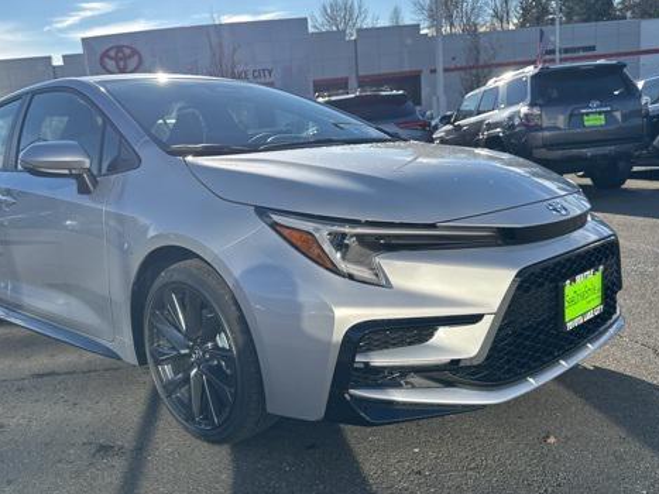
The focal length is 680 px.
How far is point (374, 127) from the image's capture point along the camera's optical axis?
4234 millimetres

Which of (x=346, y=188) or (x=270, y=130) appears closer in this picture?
(x=346, y=188)

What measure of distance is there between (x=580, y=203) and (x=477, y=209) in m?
0.69

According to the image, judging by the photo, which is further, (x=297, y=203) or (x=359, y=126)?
(x=359, y=126)

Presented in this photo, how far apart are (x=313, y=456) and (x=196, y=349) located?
672mm

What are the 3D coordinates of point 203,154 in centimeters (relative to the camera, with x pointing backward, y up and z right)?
(-309, 42, -57)

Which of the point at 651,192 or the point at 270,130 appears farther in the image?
the point at 651,192

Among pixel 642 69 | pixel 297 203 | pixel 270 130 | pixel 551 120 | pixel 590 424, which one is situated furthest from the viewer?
pixel 642 69

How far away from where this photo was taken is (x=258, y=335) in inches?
101

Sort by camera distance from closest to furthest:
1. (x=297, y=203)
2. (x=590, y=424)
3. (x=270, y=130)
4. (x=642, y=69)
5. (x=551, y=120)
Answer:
(x=297, y=203) < (x=590, y=424) < (x=270, y=130) < (x=551, y=120) < (x=642, y=69)

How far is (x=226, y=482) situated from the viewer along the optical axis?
8.80 feet

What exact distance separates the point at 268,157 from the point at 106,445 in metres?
1.51

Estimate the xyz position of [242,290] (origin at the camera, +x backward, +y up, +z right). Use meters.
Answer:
(-2.57, -0.16, -0.33)

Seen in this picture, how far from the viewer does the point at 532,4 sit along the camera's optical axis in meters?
62.7

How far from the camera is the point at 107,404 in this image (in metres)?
3.51

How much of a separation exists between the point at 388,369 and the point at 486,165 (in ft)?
3.55

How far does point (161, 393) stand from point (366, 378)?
3.78 ft

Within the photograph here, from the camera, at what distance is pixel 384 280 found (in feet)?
7.87

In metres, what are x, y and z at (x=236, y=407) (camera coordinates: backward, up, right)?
(-2.71, -0.64, -0.37)

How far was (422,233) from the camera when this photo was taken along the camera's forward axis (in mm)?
2450

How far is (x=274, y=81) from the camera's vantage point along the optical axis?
30.5 m

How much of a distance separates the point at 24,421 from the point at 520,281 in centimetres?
253

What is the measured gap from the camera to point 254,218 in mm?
2591
